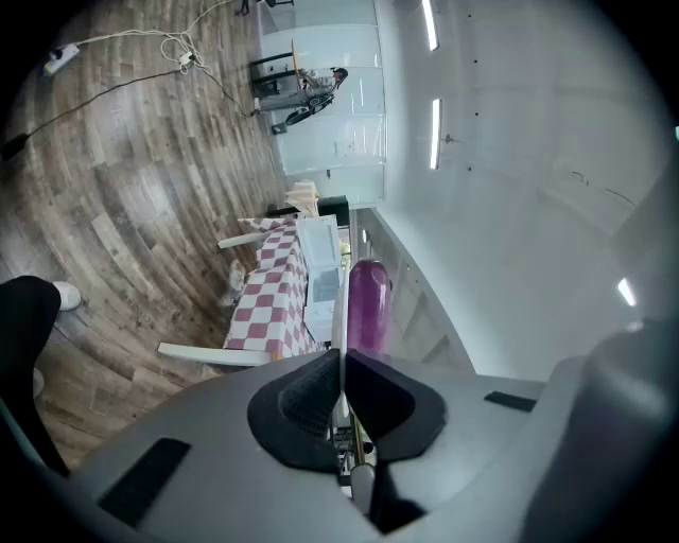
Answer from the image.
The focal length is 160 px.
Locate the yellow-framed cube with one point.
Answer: I can't tell, because I don't see any yellow-framed cube.
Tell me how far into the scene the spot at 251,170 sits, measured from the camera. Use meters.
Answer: About 1.77 metres
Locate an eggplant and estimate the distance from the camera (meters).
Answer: 368,308, 0.14 metres
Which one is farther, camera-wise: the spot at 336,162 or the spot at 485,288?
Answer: The spot at 336,162
